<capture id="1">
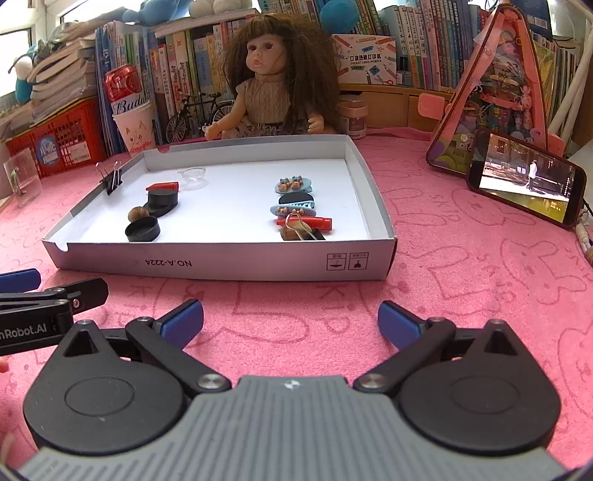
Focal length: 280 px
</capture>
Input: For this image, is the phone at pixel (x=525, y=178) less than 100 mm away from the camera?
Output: nope
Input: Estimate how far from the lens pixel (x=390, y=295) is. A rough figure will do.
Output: 172 mm
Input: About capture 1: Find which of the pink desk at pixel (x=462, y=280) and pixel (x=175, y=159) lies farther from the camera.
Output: pixel (x=175, y=159)
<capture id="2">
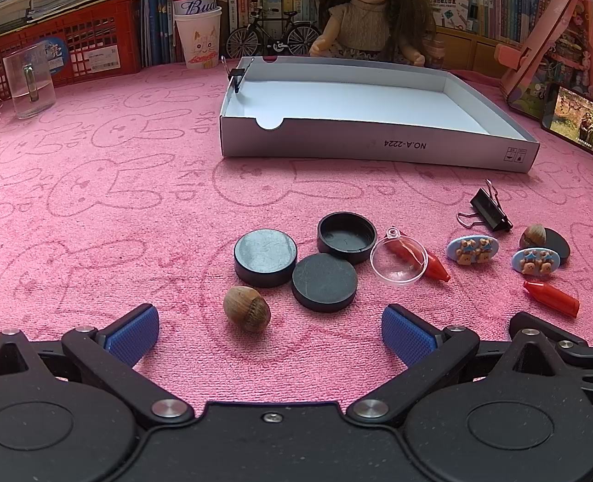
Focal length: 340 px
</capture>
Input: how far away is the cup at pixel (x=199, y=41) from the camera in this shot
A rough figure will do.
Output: 456 mm
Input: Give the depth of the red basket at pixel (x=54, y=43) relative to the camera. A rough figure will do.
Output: 432 mm
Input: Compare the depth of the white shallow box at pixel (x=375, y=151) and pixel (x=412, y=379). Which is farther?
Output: the white shallow box at pixel (x=375, y=151)
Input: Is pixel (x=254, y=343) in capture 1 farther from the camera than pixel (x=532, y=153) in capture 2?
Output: nope
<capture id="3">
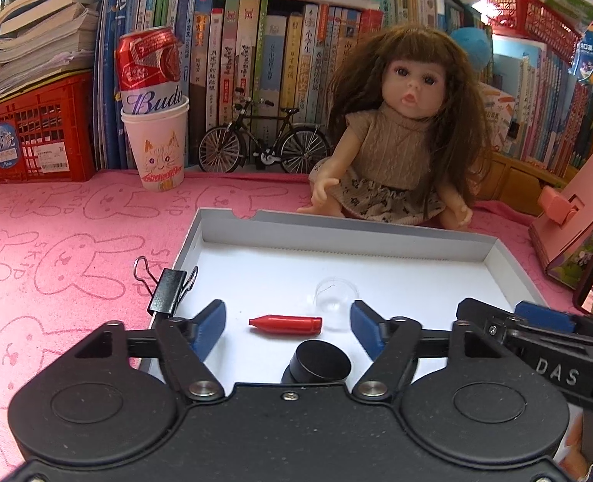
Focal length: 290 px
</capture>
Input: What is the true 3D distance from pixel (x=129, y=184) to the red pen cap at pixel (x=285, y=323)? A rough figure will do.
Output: 271 mm
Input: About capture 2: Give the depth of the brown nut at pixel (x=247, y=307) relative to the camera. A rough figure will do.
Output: 148 mm
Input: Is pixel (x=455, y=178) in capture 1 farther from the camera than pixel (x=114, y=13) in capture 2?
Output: nope
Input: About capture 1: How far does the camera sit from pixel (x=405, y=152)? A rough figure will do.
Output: 391 mm
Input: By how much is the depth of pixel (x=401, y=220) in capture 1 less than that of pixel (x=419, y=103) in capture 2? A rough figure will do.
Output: 155 mm
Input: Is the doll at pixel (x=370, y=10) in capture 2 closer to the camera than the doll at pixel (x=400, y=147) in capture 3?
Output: nope
